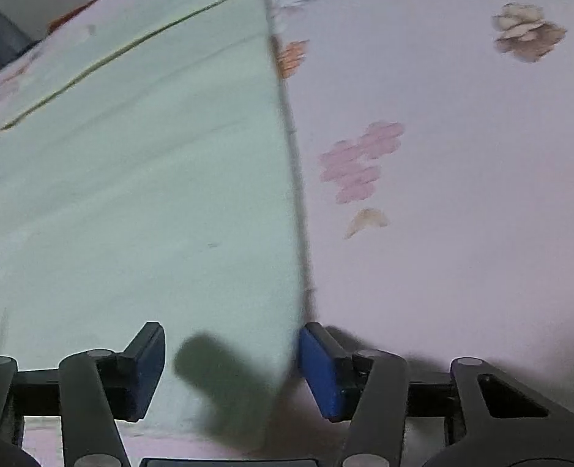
The spot at <167, 82> — depth? (Unit: inches) No need to be exact. Digits only. 12
What's the camera's distance to the spot at <300, 201>? (Unit: inches) No need to be exact. Digits only. 7
How far is the spot at <345, 171> from me, looking through this camera? (Unit: inches) No need to be exact. Digits only. 7
The spot at <552, 248> to the spot at <300, 201>, how far? (Unit: inches) No need to be exact. Digits only. 4
Check whether the spot at <420, 360> lies at a greater depth than the spot at <360, 425>. Answer yes or no. Yes.
Tell me the distance from the viewpoint to the spot at <231, 57>. (Unit: inches) No need to be exact. Digits only. 11
Determine whether the spot at <552, 248> is located at a distance greater than 3.1 inches from the camera. Answer yes or no. Yes.
Please estimate how far the spot at <360, 425> lies from the spot at <167, 82>. (Unit: inches) No need to be exact. Digits only. 11
